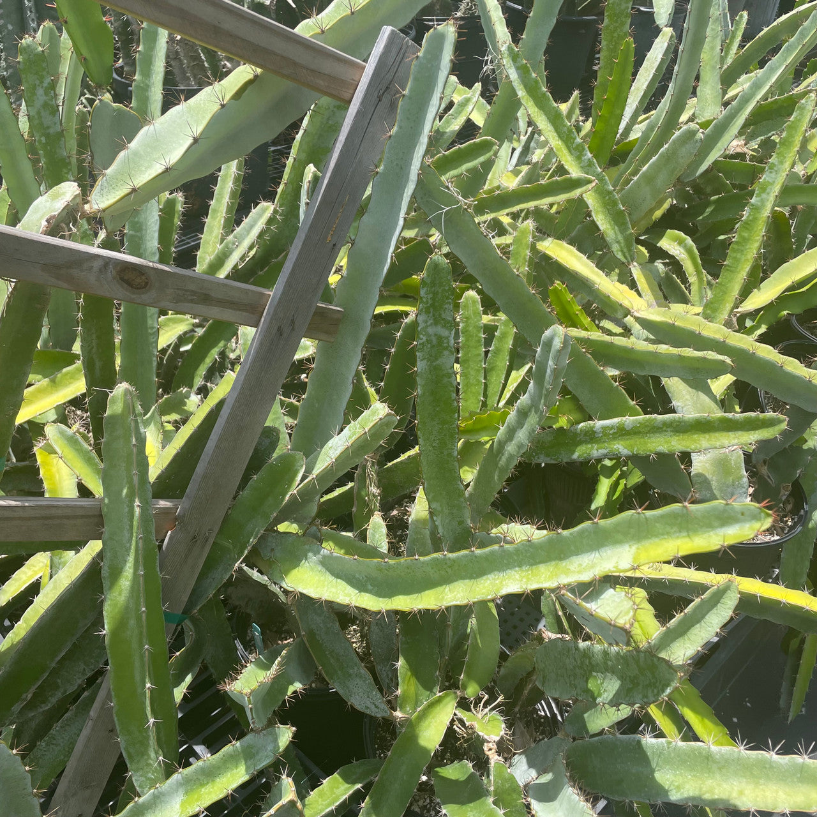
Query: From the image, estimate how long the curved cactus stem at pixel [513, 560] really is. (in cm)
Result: Best guess, 45.0 cm.
